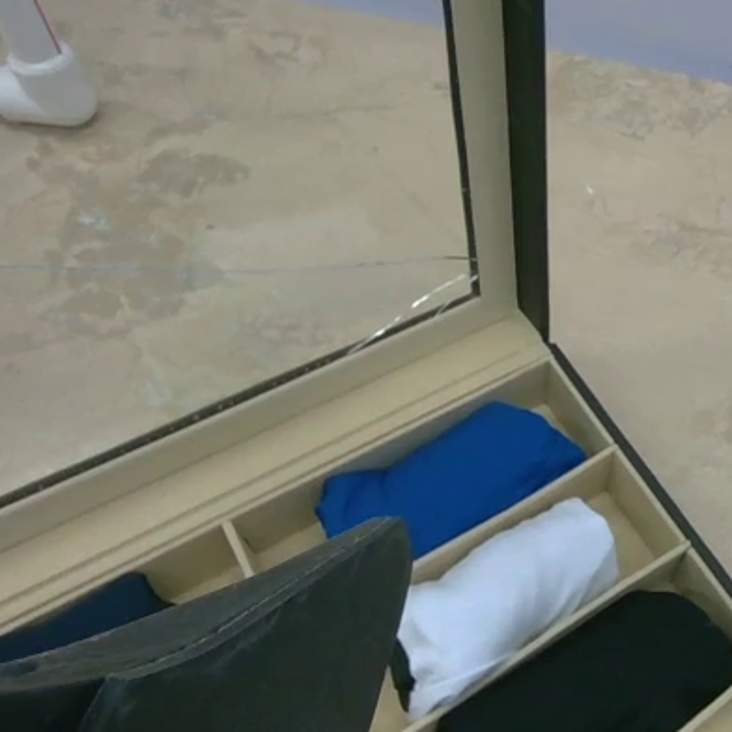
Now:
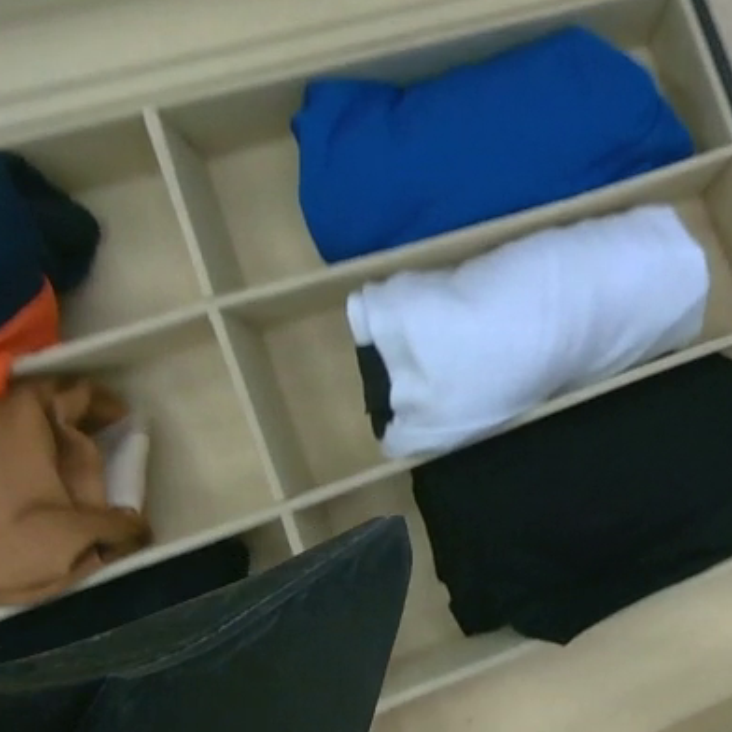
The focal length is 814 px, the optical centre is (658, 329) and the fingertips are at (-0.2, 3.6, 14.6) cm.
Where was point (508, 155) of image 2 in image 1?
[463, 491]
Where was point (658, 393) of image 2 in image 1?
[600, 626]
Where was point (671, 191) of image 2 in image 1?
[579, 489]
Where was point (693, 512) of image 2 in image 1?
[641, 700]
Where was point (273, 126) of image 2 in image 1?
[304, 516]
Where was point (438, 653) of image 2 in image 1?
out of view
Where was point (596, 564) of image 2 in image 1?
out of view
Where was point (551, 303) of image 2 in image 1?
[508, 576]
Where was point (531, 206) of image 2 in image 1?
[484, 520]
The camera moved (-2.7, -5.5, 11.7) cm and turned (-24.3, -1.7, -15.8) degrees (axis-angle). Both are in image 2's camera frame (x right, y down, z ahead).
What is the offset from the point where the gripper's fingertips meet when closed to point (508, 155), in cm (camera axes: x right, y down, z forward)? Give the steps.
Same point in image 1: (463, 491)
Lens distortion: small
Corrected for the turn = (463, 491) rotated by (24.3, 1.7, 15.8) degrees = (496, 87)
Shift in y = 87 - 155 = -68 px
Pixels from centre = 87 - 329 = -242 px
Depth = (focal length * move down - pixels from centre * move ahead) / shift = (814 * (-5.5) - (-242) * 11.7) / (-68) = (-4477 - (-2831.4)) / (-68) = -1645.6 / (-68) = 24.2 cm
Right of the camera = (x - centre x) * depth / focal length = (508 - 658) * 24.2 / 814 = -4.5 cm
Down from the camera = (y - centre y) * depth / focal length = (155 - 329) * 24.2 / 814 = -5.2 cm
Offset = (right, down, depth) - fingertips = (-4.5, -5.2, 24.2) - (-0.2, 3.6, 14.6) = (-4.3, -8.8, 9.6) cm
Is that point where the fingertips would close? no
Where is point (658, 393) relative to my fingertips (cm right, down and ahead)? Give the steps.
Same point in image 1: (600, 626)
Lens distortion: small
Corrected for the turn = (600, 626) rotated by (24.3, 1.7, 15.8) degrees = (599, 250)
Shift in y = 250 - 393 = -143 px
Pixels from centre = 250 - 329 = -79 px
Depth = (focal length * move down - pixels from centre * move ahead) / shift = (814 * (-5.5) - (-79) * 11.7) / (-143) = (-4477 - (-924.3)) / (-143) = -3552.7 / (-143) = 24.8 cm
Right of the camera = (x - centre x) * depth / focal length = (658 - 658) * 24.8 / 814 = 0.0 cm
Down from the camera = (y - centre y) * depth / focal length = (393 - 329) * 24.8 / 814 = 1.9 cm
Offset = (right, down, depth) - fingertips = (0.0, 1.9, 24.8) - (-0.2, 3.6, 14.6) = (0.2, -1.7, 10.2) cm
Is that point where the fingertips would close? no
